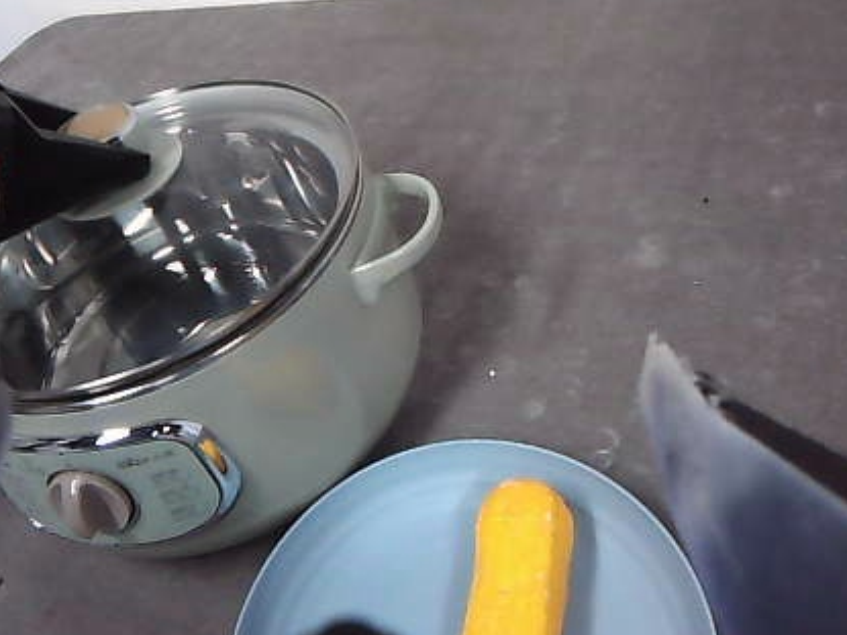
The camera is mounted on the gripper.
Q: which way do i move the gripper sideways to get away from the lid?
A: right
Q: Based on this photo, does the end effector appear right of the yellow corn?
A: no
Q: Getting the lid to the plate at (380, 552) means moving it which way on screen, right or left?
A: right
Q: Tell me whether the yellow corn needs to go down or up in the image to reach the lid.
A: up
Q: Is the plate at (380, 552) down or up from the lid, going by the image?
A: down
